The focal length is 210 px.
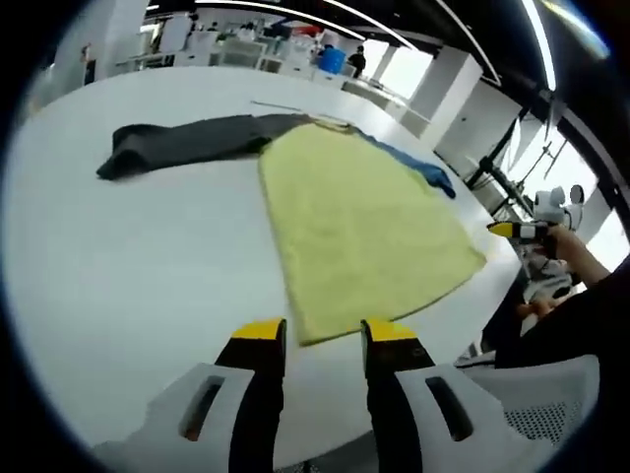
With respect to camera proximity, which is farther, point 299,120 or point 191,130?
point 299,120

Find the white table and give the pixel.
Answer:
[118,276]

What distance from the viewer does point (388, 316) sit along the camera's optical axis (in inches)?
6.79

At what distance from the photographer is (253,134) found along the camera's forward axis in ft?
0.95

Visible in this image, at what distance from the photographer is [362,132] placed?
1.581ft

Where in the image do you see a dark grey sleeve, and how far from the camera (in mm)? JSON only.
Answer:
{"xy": [187, 141], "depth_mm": 227}

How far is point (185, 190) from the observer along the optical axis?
181 millimetres

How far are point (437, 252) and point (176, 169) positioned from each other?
0.36 meters

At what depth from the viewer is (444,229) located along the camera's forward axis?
0.32m

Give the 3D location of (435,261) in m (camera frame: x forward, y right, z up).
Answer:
(0.251, 0.151, -0.039)

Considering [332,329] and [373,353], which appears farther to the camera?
[332,329]

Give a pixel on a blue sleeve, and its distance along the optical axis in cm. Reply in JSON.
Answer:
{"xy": [421, 166], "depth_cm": 49.3}

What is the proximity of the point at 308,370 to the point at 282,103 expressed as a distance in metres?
0.55

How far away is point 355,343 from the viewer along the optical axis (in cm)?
14.7

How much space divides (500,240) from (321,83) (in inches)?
94.01

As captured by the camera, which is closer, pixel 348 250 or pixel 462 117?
pixel 348 250

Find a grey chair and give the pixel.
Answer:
(536, 394)

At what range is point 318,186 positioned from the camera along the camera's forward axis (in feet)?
0.85

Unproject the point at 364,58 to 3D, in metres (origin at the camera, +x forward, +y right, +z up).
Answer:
(3.273, 0.885, 3.737)

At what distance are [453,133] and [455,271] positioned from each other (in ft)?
17.09

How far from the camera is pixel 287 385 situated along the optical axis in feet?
0.36
